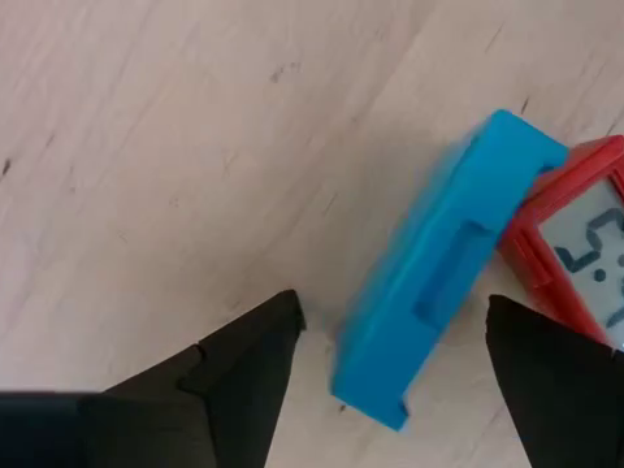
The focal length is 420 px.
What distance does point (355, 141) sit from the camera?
0.342 ft

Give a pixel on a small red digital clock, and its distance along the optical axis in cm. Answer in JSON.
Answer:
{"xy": [609, 274], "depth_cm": 9.2}

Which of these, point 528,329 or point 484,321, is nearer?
point 528,329

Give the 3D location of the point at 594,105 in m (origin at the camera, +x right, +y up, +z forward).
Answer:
(0.074, 0.034, 0.103)

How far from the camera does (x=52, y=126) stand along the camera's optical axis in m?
0.105

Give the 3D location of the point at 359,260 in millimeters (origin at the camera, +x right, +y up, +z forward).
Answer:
(12, -7, 106)

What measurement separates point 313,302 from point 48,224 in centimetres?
6.6

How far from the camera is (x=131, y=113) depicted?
0.342ft

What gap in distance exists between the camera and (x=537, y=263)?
9.2 cm

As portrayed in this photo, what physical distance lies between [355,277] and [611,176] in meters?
0.064

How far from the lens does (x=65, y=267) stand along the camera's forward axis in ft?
0.350

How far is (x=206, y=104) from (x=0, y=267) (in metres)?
0.063

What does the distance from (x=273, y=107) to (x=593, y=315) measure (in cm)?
9.1

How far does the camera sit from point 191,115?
0.104m

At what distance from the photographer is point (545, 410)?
74 millimetres

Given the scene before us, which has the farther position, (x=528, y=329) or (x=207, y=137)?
(x=207, y=137)

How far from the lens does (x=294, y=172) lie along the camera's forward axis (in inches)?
4.13
